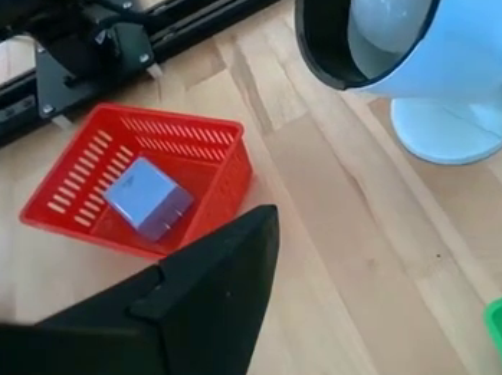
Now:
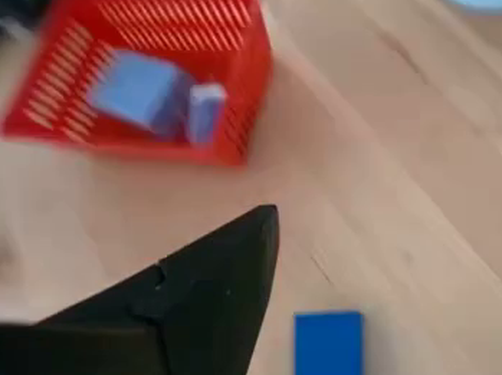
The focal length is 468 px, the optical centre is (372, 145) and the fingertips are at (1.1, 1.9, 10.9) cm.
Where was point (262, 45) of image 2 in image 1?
[244, 167]
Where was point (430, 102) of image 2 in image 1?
[371, 236]
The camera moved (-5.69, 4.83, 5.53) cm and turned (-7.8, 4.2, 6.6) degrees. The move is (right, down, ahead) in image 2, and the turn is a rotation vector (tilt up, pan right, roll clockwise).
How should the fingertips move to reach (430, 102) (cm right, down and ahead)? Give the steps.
Match in image 1: (371, 236)
Lens distortion: small
Corrected for the turn = (371, 236) rotated by (7.8, -4.2, -6.6) degrees = (344, 173)
Disparity in x = 344 - 430 = -86 px
Pixels from centre = 344 - 372 = -28 px
Depth = (focal length * move right - pixels from centre * move ahead) / disparity = (468 * (-5.69) - (-28) * 5.53) / (-86) = (-2662.92 - (-154.84)) / (-86) = -2508.08 / (-86) = 29.2 cm
Right of the camera = (x - centre x) * depth / focal length = (430 - 372) * 29.2 / 468 = 3.6 cm
Down from the camera = (y - centre y) * depth / focal length = (102 - 145) * 29.2 / 468 = -2.7 cm
Offset = (right, down, depth) - fingertips = (3.6, -2.7, 29.2) - (1.1, 1.9, 10.9) = (2.5, -4.6, 18.3) cm
Would the fingertips close on that exact spot? no
